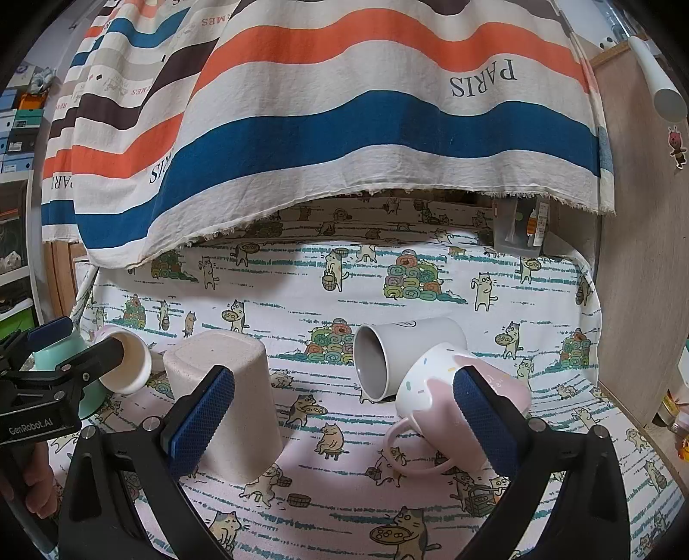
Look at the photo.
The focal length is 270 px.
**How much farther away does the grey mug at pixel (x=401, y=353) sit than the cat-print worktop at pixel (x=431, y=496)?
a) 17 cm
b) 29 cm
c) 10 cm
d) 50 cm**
c

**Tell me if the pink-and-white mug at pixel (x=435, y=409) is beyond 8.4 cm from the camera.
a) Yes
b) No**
a

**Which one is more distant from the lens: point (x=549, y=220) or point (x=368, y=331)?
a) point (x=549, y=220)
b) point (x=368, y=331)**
a

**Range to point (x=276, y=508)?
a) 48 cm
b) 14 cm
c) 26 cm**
b

